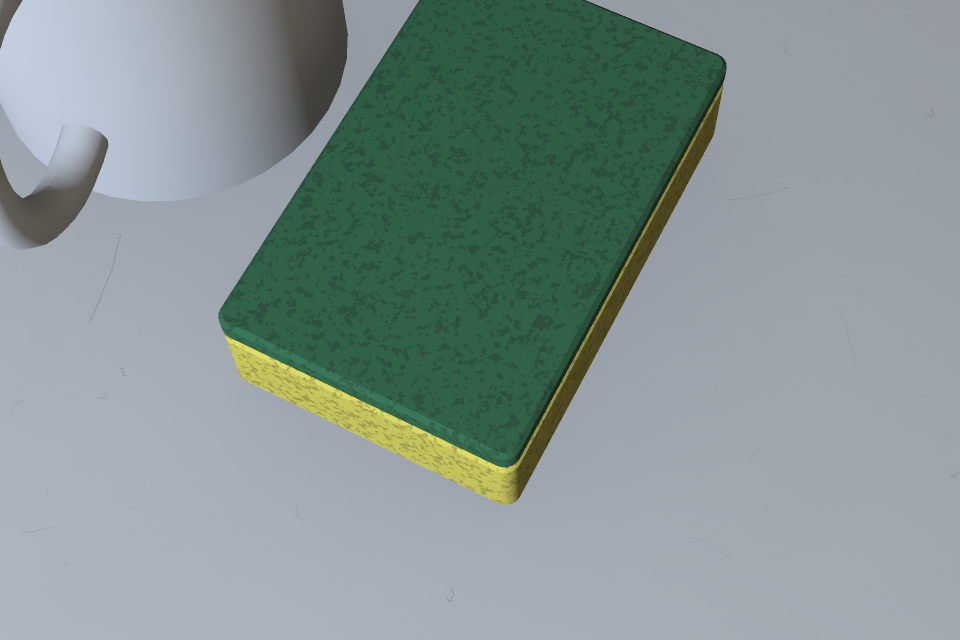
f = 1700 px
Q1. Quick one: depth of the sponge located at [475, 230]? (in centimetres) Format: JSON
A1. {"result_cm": 33.5}

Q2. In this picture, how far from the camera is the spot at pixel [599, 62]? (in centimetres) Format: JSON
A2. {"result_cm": 35.1}

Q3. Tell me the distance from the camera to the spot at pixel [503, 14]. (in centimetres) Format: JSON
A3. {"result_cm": 35.7}

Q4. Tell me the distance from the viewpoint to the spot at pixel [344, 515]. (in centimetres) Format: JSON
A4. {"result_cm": 34.0}

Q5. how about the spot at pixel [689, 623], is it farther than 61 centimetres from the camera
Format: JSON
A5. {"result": false}

